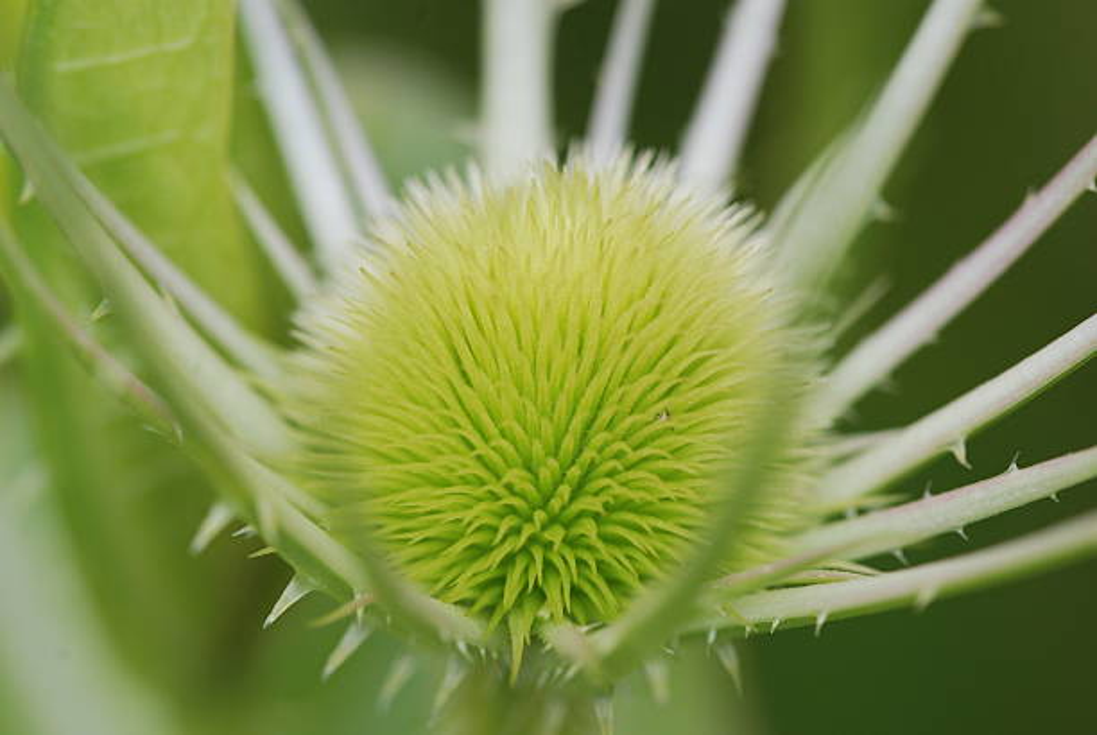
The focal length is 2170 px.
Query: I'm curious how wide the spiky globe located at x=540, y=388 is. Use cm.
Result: My estimate is 3.5cm.
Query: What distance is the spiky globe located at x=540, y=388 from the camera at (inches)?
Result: Approximately 5.8in.
